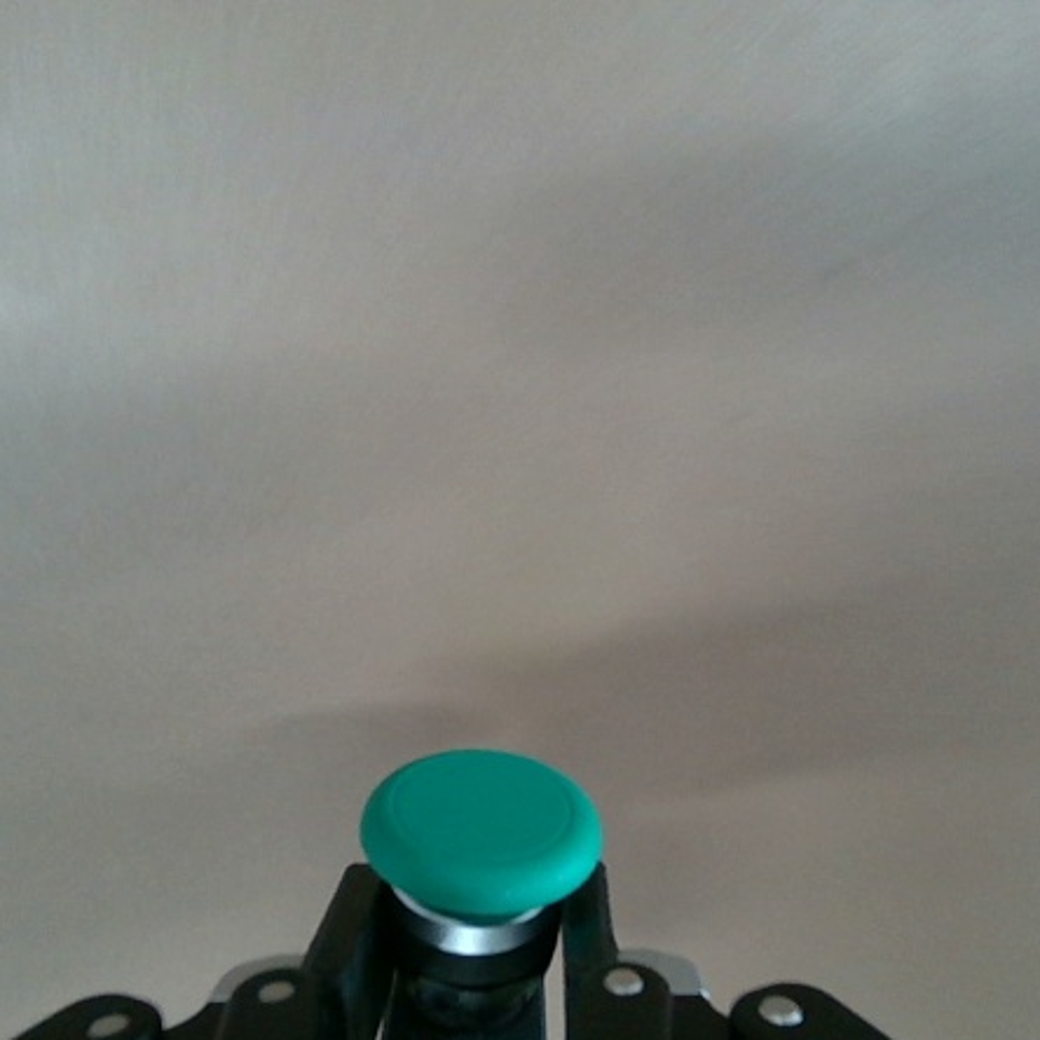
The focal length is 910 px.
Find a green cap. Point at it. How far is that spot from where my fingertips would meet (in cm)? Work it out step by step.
Where the fingertips would meet: at (475, 915), depth: about 16.4 cm
Green cap: at (486, 832), depth: about 13.7 cm
Forward = object depth - fingertip depth = 13.7 - 16.4 = -2.7 cm
Right of the fingertips: about 0.3 cm
Down from the fingertips: about -2.3 cm
Distance = sqrt(forward^2 + right^2 + down^2) = sqrt((-2.7)^2 + 0.3^2 + (-2.3)^2) = 3.6 cm
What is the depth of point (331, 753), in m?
0.201
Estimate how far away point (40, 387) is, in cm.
16.9
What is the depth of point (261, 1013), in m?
0.112
